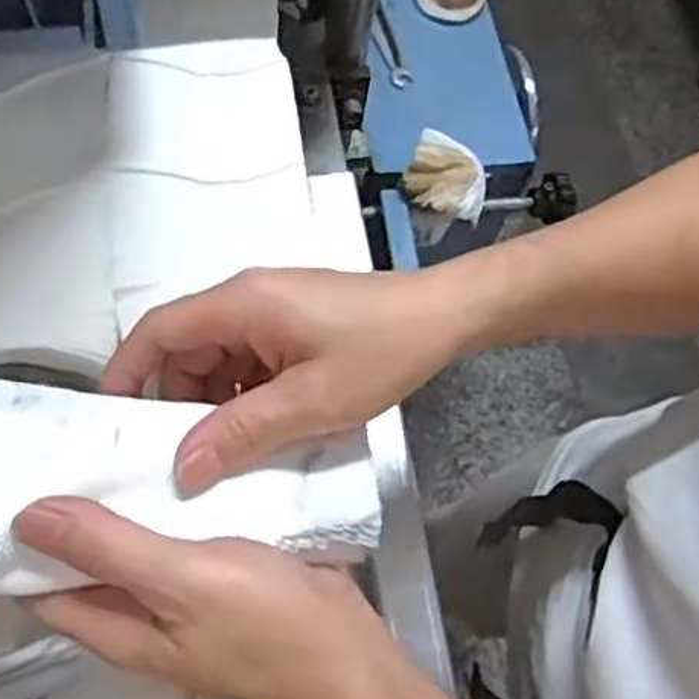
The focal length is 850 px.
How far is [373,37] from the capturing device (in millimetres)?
855

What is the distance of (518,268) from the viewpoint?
1.158ft

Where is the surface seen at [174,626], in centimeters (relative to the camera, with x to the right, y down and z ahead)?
(-5.7, 8.9, 28.1)

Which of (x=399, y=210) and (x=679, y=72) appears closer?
(x=399, y=210)

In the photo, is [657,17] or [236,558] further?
[657,17]

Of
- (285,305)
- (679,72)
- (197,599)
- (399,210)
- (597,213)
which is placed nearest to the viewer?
(197,599)

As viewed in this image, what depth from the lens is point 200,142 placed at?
479 mm

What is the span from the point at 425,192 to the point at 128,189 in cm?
37.5

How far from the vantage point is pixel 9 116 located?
0.469 meters

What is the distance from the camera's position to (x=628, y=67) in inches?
73.11

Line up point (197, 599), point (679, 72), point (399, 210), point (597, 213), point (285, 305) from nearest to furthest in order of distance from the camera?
point (197, 599) < point (285, 305) < point (597, 213) < point (399, 210) < point (679, 72)

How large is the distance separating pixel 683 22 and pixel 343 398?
1847mm

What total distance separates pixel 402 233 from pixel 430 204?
0.037 meters

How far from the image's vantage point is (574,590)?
52.7cm

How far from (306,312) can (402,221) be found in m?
0.489

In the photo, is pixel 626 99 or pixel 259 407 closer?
pixel 259 407

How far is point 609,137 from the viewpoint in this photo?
1.867 m

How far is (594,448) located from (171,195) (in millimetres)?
363

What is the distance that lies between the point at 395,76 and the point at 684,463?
1.731ft

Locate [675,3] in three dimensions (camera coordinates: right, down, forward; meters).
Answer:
(0.724, -0.769, 1.858)

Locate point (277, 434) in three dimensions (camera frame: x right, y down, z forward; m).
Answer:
(-0.027, 0.032, 0.323)

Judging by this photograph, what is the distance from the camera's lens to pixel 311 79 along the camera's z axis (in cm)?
62.9

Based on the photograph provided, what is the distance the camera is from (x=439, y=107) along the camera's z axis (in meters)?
0.856
